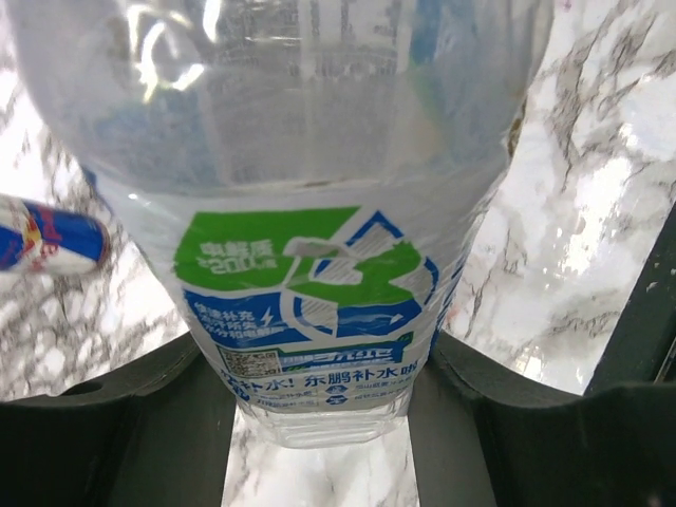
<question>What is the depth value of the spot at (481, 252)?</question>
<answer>Approximately 0.271 m.</answer>
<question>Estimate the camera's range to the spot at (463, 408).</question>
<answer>Approximately 0.071 m.</answer>
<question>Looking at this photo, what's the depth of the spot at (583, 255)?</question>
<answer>Approximately 0.257 m.</answer>
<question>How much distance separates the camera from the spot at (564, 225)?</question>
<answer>Approximately 0.261 m.</answer>
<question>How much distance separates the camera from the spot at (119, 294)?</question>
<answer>Approximately 0.331 m.</answer>
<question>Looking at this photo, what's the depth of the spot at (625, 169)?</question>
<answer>Approximately 0.255 m.</answer>
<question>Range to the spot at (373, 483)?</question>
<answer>Approximately 0.273 m.</answer>
